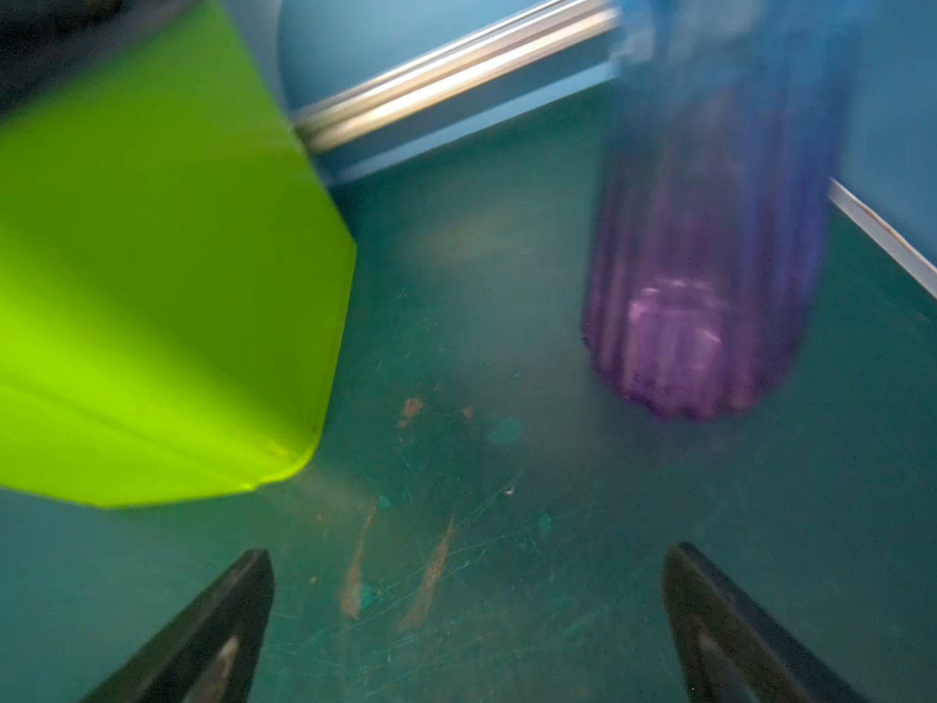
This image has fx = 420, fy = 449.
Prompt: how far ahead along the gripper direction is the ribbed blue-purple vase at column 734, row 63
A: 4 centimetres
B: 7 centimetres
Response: B: 7 centimetres

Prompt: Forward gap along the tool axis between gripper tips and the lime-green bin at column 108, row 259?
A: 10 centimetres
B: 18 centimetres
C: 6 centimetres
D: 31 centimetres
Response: A: 10 centimetres

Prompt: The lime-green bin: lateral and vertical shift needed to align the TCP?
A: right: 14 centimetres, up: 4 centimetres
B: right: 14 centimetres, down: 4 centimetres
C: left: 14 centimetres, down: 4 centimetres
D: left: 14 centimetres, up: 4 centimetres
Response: D: left: 14 centimetres, up: 4 centimetres

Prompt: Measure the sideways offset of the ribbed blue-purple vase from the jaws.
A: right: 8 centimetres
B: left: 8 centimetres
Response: A: right: 8 centimetres

